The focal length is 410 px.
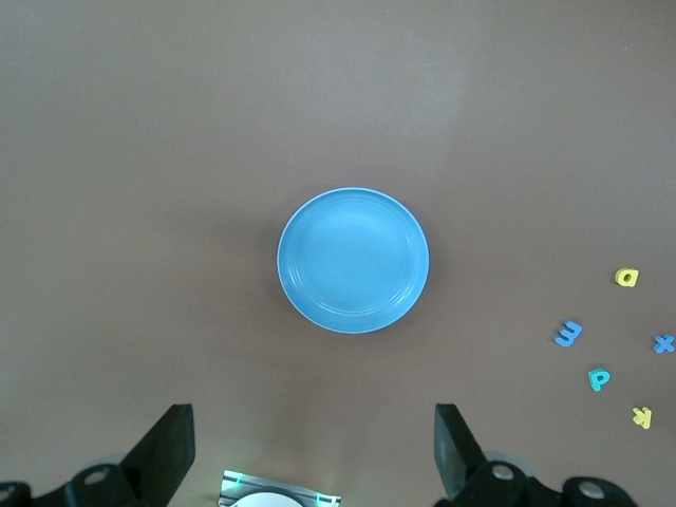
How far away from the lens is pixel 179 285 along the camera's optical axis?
574 millimetres

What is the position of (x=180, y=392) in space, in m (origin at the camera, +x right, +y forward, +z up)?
(-0.245, 0.619, -0.204)

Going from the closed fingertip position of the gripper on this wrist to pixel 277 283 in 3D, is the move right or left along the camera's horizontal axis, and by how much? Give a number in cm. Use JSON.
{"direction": "left", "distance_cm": 7.8}

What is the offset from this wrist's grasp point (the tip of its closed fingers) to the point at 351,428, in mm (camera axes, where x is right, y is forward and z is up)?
(26, 464, -200)

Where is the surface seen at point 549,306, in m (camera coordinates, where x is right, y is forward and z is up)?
(0.291, 0.568, -0.068)

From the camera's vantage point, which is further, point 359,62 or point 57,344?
point 57,344

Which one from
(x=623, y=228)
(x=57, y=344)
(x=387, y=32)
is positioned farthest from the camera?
(x=57, y=344)

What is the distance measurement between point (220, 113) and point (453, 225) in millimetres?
333

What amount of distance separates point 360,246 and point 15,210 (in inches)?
18.60

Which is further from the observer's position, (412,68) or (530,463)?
(530,463)

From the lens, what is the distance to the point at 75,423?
0.64 m

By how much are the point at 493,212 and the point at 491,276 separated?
0.286 ft

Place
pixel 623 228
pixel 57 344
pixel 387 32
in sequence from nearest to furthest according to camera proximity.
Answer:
pixel 387 32 → pixel 623 228 → pixel 57 344

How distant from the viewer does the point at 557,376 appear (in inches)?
23.49

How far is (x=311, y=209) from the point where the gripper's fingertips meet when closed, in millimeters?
384

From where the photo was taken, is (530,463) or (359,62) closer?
(359,62)

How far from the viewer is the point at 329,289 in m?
0.56

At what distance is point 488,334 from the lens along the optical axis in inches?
22.89

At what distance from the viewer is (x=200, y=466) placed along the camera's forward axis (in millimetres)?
653

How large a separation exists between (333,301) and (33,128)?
17.74 inches

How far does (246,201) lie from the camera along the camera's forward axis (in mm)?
541

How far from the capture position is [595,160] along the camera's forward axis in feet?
1.70

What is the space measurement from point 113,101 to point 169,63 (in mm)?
88

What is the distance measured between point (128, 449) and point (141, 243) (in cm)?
34.4

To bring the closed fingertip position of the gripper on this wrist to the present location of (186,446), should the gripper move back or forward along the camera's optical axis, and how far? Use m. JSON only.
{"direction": "back", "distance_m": 0.022}

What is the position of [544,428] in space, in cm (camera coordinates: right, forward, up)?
(31.0, 62.0, -26.0)

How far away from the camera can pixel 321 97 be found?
1.662 feet
